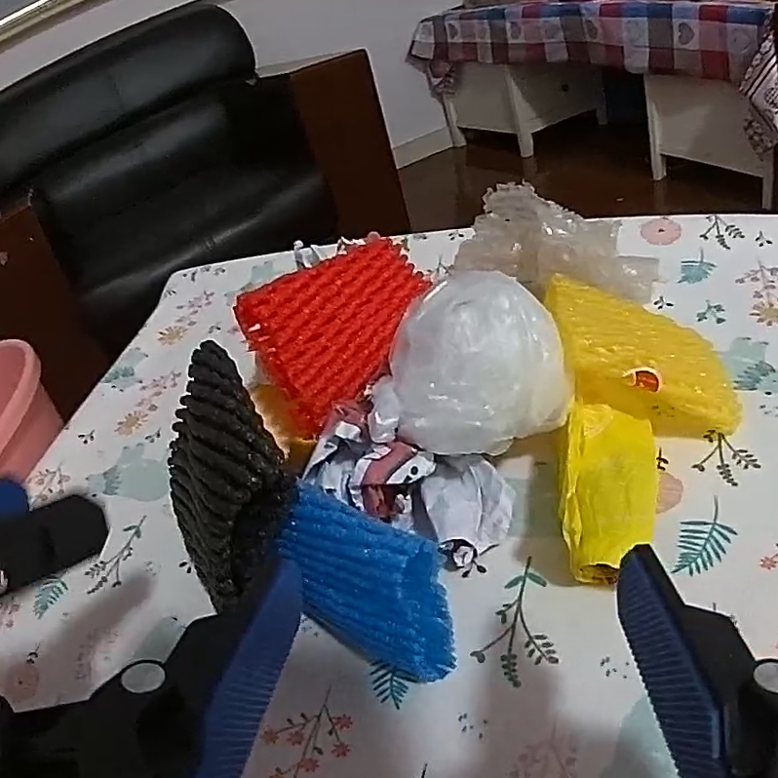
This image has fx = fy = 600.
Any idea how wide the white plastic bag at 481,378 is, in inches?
2.1 inches.
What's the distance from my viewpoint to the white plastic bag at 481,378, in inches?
7.1 inches.
